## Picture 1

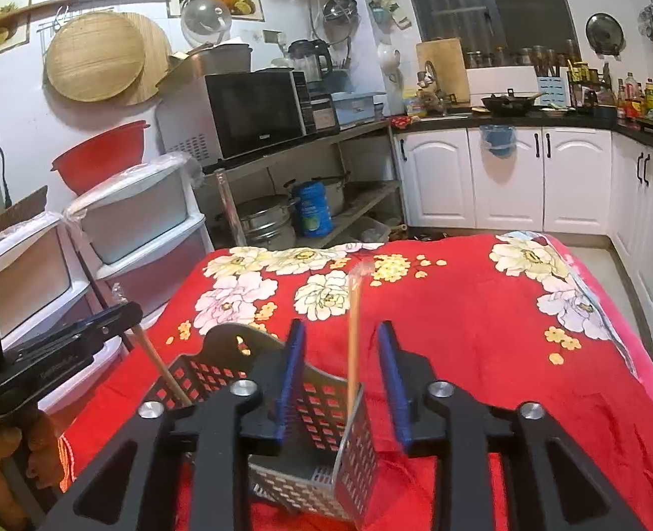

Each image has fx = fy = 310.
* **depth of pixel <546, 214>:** 1.35 metres.
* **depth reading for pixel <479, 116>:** 1.35 metres.
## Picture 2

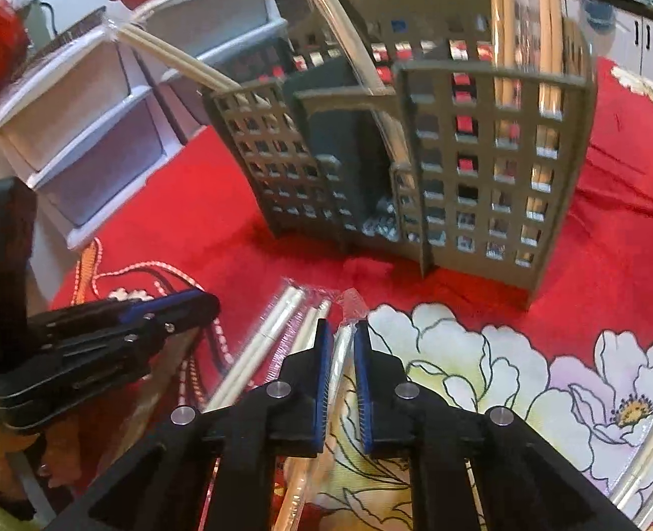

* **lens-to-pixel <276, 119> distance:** 0.13 metres.
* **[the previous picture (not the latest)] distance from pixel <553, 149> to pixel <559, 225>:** 0.43 metres.
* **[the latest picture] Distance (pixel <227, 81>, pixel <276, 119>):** 0.04 metres.
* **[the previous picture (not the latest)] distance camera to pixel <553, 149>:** 1.15 metres.
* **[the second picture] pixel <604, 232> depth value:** 0.12 metres.
